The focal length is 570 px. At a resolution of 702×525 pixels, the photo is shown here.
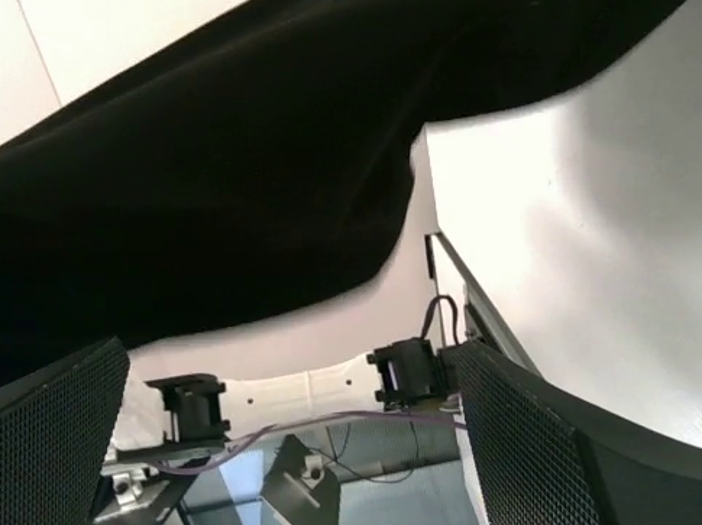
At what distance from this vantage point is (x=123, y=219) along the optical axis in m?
0.16

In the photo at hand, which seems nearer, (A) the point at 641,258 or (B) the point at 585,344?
(A) the point at 641,258

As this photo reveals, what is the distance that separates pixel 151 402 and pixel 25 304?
484 millimetres

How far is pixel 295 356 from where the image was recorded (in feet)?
3.62

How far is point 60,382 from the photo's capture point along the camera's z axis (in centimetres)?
10.5

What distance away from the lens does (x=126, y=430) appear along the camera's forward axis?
59.5cm

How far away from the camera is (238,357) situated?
3.620 feet

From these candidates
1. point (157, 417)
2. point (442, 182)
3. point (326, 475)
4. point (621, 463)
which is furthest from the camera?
point (326, 475)

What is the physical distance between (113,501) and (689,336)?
3.691ft

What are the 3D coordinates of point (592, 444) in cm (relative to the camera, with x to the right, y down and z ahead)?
(3.4, 2.6, 8.0)

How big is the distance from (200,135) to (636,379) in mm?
315

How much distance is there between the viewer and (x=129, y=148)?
0.504 ft

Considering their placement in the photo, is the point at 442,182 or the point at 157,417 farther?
the point at 442,182

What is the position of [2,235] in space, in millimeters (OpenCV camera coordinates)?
(-97, -8, 151)

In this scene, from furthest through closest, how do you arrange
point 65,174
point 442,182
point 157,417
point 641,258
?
point 442,182, point 157,417, point 641,258, point 65,174

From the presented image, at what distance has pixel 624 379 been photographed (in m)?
0.37

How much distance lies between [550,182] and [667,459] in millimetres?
380

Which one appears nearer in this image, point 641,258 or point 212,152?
point 212,152

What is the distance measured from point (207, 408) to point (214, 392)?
0.069ft

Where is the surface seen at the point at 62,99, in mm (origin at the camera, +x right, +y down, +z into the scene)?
(-446, -254, 855)

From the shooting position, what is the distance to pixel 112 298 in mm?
168

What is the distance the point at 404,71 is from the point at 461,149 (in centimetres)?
53.3

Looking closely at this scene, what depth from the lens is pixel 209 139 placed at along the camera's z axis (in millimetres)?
157
